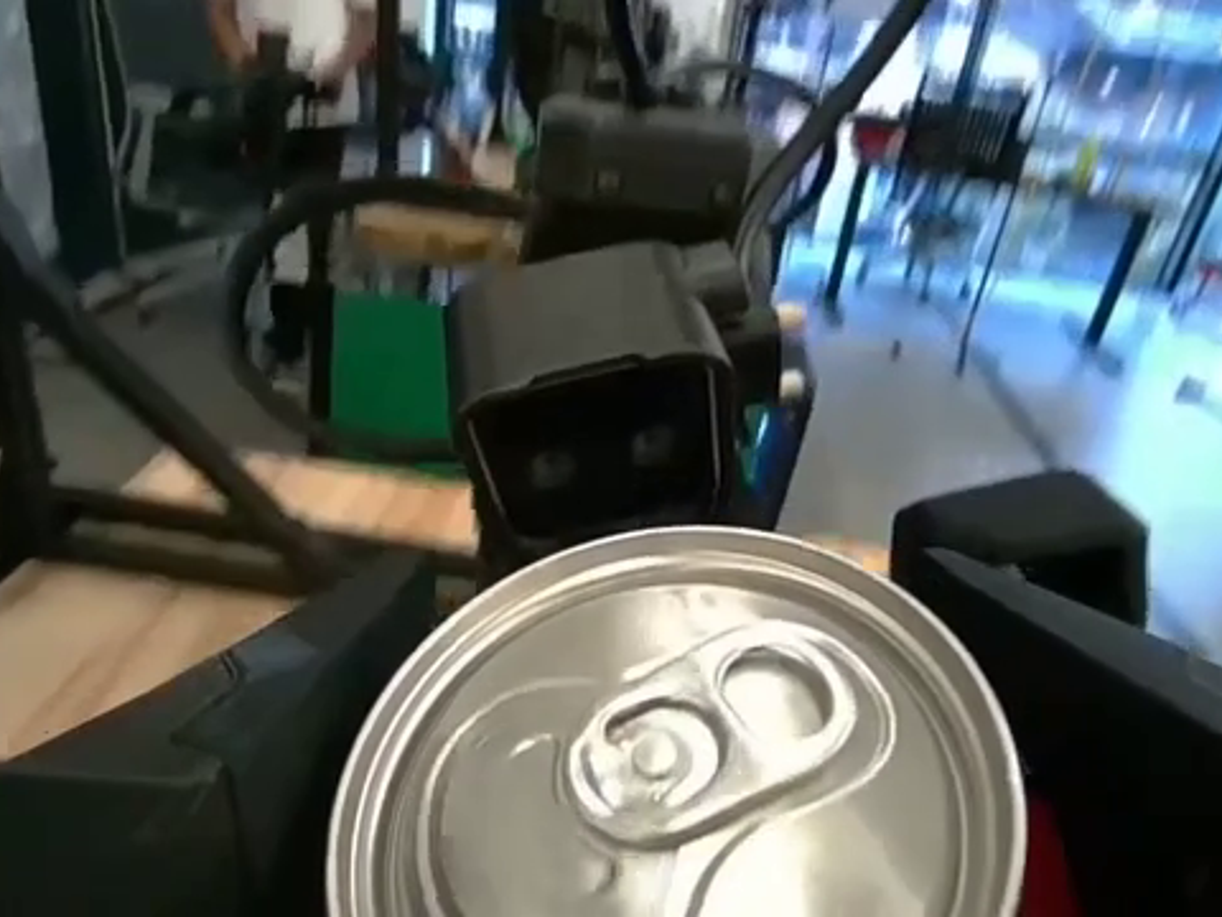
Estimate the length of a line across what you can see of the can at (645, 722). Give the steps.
Actual span ≈ 5.5 cm
Edges: (367, 722), (1004, 722)
Span in the image = 1004 - 367 = 637 px
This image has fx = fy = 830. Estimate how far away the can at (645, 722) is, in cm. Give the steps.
Distance = focal length × actual span / span in the image = 830 × 5.5 / 637 = 7.2 cm
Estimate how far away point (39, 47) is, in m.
2.727
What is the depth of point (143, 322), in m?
3.026
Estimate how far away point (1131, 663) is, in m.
0.072
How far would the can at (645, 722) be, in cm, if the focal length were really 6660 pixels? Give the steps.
Distance = focal length × actual span / span in the image = 6660 × 5.5 / 637 = 57.5 cm
